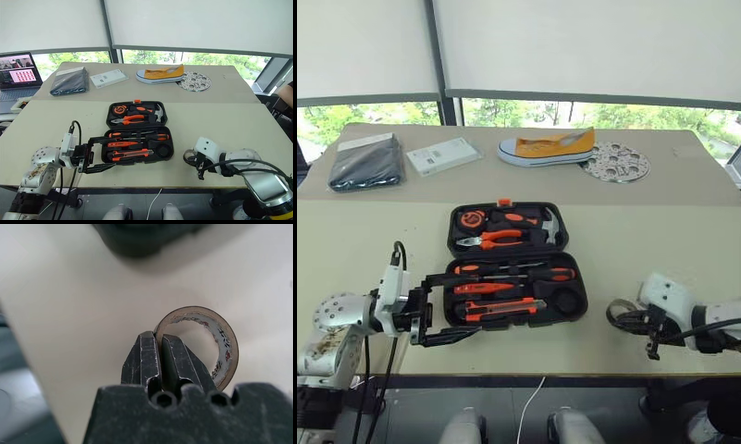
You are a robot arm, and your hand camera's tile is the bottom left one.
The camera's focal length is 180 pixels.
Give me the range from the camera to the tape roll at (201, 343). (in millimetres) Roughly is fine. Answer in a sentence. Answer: It's about 113 millimeters away.
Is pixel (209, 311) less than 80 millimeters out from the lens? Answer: No.
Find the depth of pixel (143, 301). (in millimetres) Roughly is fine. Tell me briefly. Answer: Roughly 114 millimeters from the viewpoint.
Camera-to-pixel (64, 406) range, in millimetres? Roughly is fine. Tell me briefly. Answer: 103 millimeters, roughly.
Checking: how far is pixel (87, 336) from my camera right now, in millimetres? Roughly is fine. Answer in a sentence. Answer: It's about 111 millimeters away.
